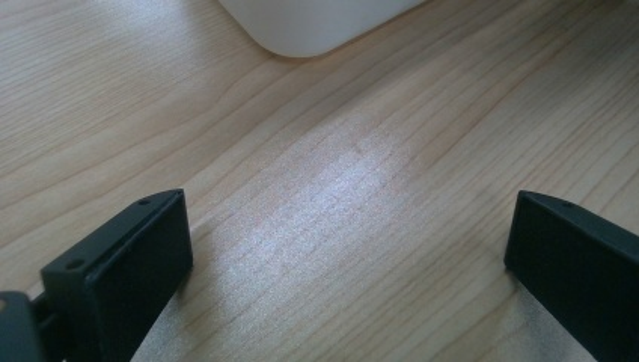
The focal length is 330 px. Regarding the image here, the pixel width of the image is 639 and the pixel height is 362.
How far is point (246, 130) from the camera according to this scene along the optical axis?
117 millimetres

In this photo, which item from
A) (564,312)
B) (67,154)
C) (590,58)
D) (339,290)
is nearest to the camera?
(564,312)

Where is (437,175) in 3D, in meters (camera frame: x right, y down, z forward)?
(0.040, -0.002, 0.109)

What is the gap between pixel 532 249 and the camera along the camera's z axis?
7.7 centimetres

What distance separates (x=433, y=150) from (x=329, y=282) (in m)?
0.058

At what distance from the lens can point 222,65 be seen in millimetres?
131

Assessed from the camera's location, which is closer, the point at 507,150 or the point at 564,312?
the point at 564,312

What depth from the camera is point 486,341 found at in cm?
8.6

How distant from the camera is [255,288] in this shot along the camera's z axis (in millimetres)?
92

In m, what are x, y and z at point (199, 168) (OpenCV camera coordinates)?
(-0.040, -0.004, 0.110)

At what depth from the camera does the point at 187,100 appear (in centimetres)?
12.3

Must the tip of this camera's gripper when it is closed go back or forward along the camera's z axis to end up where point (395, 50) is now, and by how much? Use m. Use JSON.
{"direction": "forward", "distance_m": 0.023}

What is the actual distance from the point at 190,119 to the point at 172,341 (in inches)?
2.89

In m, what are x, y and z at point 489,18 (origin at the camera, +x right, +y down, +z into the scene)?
(0.076, -0.072, 0.144)

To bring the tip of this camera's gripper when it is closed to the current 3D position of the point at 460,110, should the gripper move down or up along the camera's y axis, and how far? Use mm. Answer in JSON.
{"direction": "up", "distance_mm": 33}

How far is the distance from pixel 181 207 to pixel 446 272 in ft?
0.246

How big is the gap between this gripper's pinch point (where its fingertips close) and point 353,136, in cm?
2.3

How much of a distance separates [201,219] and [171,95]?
0.054 meters

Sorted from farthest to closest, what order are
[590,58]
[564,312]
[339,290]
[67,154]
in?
[590,58]
[67,154]
[339,290]
[564,312]

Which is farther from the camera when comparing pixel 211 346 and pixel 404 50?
pixel 404 50

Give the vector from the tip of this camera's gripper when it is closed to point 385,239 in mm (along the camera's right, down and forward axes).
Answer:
(10, 11, -13)

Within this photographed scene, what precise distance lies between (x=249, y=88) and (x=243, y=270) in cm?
7.0

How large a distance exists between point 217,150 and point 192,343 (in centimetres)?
6.0

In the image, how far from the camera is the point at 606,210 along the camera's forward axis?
4.07 inches

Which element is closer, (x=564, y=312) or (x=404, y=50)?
(x=564, y=312)

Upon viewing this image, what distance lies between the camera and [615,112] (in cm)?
12.1

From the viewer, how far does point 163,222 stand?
7.2 cm
